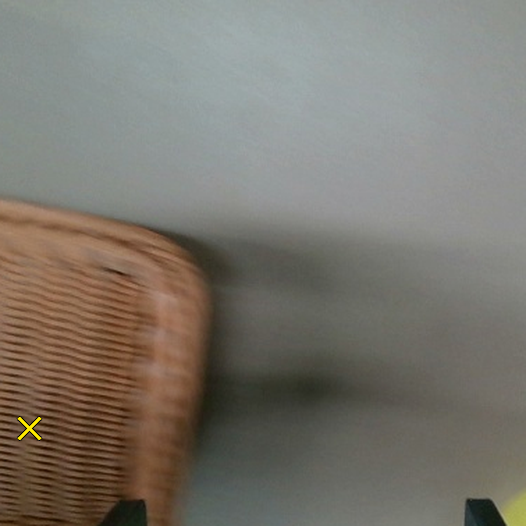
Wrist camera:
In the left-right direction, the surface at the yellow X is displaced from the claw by 0.188 m left.
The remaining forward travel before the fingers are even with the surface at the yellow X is 0.174 m.
